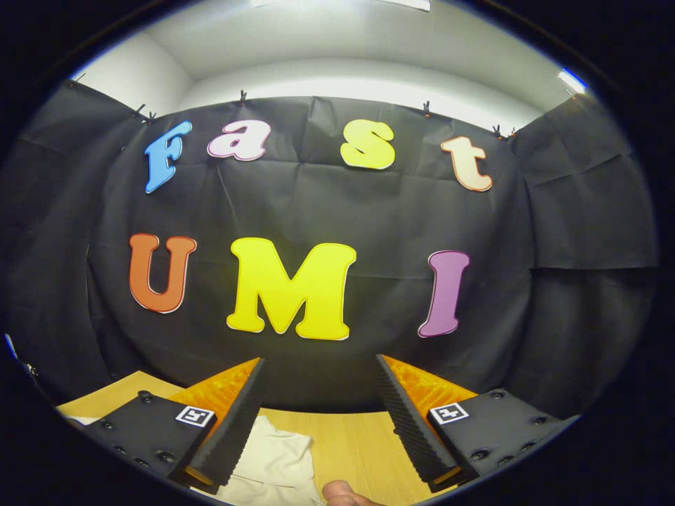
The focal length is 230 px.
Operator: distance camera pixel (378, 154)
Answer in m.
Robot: About 0.748 meters.
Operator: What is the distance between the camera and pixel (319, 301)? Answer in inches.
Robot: About 25.2 inches.
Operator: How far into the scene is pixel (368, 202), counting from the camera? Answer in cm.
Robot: About 70.3 centimeters.
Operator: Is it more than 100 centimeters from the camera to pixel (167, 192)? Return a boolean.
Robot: False
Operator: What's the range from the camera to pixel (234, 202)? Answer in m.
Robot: About 0.652 meters.
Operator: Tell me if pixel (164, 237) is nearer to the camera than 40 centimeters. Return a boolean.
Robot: False
